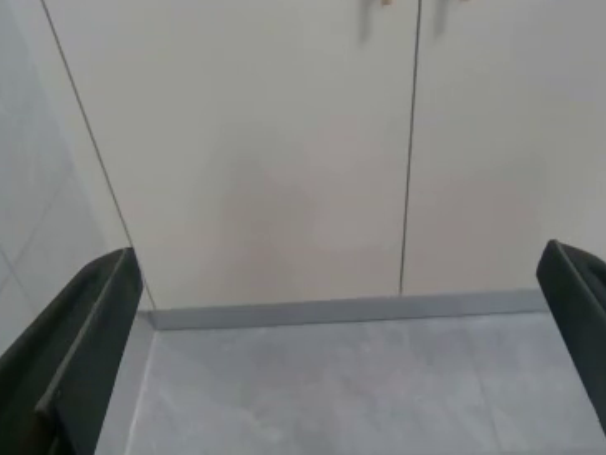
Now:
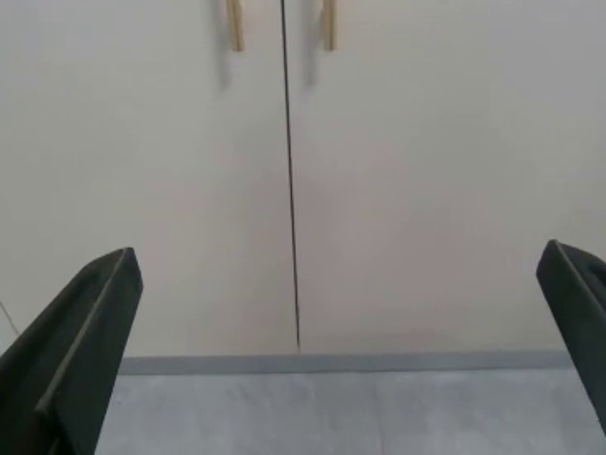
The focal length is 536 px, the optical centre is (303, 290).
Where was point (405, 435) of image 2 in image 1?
[500, 368]
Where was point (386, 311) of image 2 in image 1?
[484, 249]
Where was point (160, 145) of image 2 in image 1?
[302, 94]
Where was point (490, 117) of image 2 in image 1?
[595, 57]
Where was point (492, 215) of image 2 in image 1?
[589, 151]
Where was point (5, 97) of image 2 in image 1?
[172, 54]
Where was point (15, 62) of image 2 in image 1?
[186, 21]
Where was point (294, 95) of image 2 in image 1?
[425, 43]
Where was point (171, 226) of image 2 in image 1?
[302, 172]
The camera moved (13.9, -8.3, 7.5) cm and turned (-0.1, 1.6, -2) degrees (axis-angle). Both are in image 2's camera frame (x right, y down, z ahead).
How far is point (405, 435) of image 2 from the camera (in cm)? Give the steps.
Same point in image 1: (500, 368)
Lens distortion: small
Corrected for the turn = (500, 368) rotated by (0.1, -1.6, 2) degrees = (480, 373)
Shift in x = 480 - 405 = 75 px
Pixels from centre = 480 - 303 = 177 px
Depth = (focal length · move right - pixels from centre · move ahead) / shift = (536 · 13.9 - 177 · 7.5) / 75 = (7450.4 - 1327.5) / 75 = 6122.9 / 75 = 81.6 cm
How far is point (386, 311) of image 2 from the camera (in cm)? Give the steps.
Same point in image 1: (484, 249)
Lens distortion: small
Corrected for the turn = (484, 249) rotated by (0.1, -1.6, 2) degrees = (469, 254)
Shift in x = 469 - 386 = 83 px
Pixels from centre = 469 - 303 = 166 px
Depth = (focal length · move right - pixels from centre · move ahead) / shift = (536 · 13.9 - 166 · 7.5) / 83 = (7450.4 - 1245) / 83 = 6205.4 / 83 = 74.8 cm
